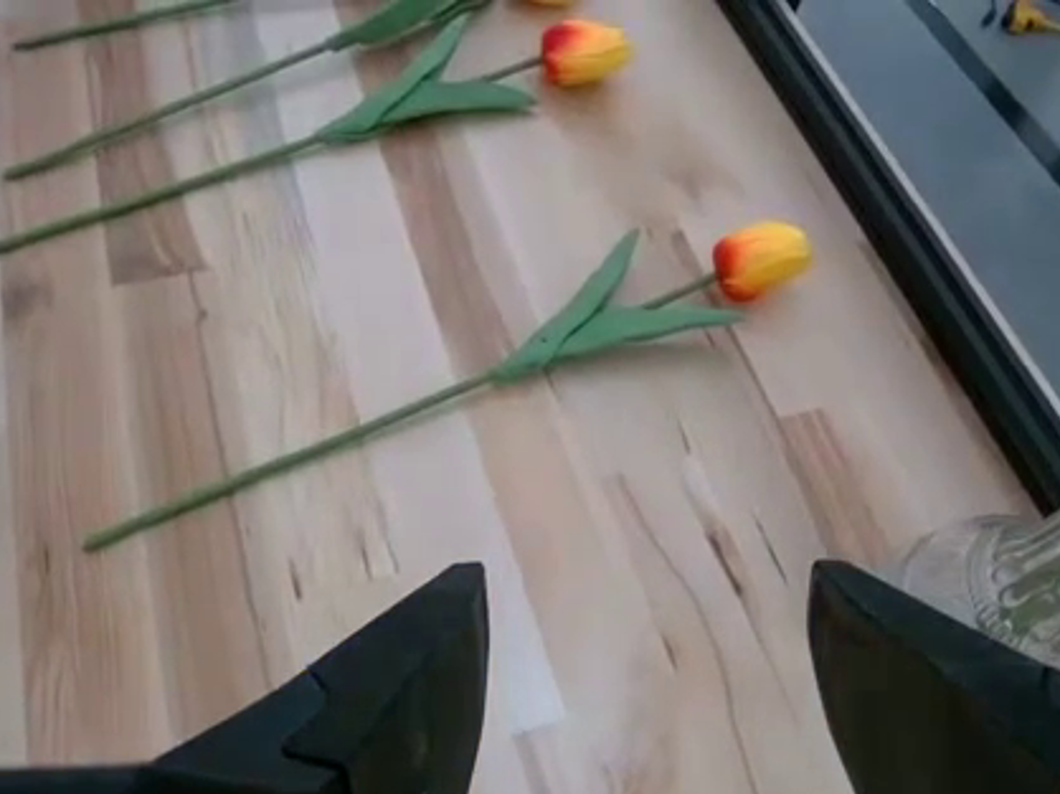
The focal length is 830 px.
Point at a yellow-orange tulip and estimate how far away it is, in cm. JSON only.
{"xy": [581, 46], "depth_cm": 42.8}
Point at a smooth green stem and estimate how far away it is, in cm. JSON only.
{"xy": [346, 440], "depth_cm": 33.3}
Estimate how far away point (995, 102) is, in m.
1.89
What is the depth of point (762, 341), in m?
0.38
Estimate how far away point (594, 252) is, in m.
0.40
